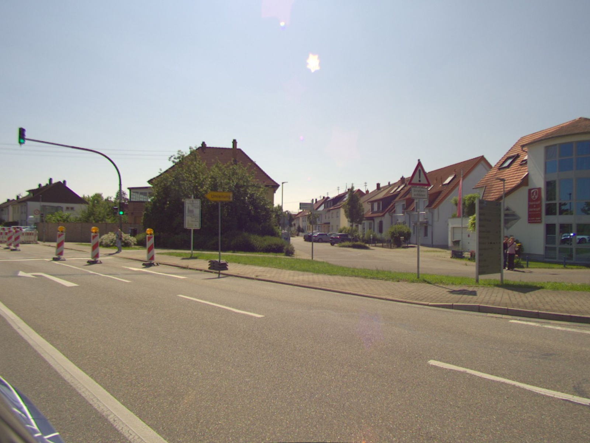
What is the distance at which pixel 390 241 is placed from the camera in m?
50.8

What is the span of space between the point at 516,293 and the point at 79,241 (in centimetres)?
4216

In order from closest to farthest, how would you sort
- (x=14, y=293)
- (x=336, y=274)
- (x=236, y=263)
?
(x=14, y=293), (x=336, y=274), (x=236, y=263)

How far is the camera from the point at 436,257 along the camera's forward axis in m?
29.8

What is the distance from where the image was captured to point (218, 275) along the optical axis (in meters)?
13.4

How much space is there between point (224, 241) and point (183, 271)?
1335cm

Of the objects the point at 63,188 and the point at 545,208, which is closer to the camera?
the point at 545,208

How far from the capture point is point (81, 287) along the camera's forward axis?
9787mm

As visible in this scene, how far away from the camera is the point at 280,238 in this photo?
3228 cm

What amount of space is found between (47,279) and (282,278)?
7.00m

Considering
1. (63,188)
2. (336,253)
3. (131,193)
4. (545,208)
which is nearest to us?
(545,208)

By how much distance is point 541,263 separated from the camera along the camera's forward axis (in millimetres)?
23688

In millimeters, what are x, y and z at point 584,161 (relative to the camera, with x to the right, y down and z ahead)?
(18312, -3685, 22361)

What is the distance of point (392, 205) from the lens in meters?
51.3

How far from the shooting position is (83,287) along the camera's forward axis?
9.98 meters

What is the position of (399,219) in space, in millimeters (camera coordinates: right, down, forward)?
(13870, -297, 48141)

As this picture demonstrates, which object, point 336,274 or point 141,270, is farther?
point 141,270

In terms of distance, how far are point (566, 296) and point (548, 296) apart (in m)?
0.36

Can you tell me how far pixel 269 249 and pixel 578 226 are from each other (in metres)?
20.6

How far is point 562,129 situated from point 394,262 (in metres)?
15.5

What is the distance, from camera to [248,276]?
12581 mm

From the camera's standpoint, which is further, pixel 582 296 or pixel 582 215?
pixel 582 215

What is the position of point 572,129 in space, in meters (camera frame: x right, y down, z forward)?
(18.85, -6.10, 24.09)
